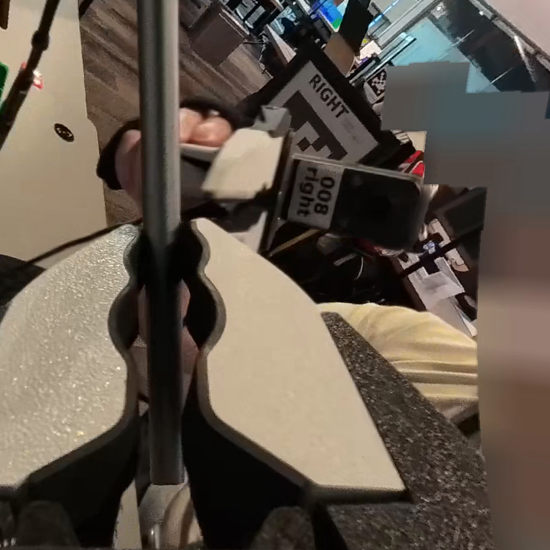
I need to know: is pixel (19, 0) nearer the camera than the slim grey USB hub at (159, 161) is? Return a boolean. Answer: false
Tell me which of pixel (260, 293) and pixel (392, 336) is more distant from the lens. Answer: pixel (392, 336)
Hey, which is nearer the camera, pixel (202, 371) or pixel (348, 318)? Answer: pixel (202, 371)
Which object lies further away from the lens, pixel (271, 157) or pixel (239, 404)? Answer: pixel (271, 157)
